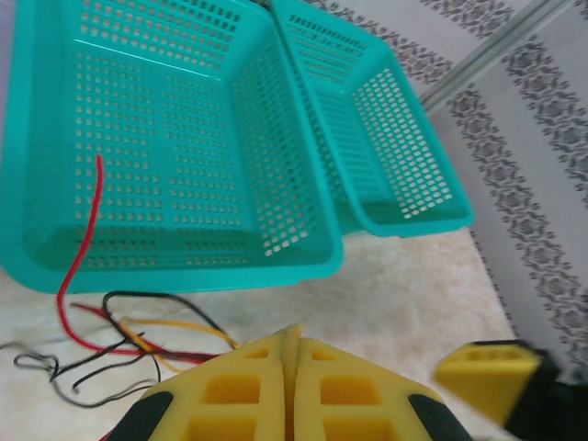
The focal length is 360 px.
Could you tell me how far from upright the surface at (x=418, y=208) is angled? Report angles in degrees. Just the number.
13
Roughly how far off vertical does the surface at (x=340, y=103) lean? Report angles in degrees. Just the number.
88
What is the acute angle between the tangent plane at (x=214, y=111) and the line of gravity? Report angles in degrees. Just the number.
88
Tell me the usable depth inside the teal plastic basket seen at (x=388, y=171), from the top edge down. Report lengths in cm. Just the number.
10.9
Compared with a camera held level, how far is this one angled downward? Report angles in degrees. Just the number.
47
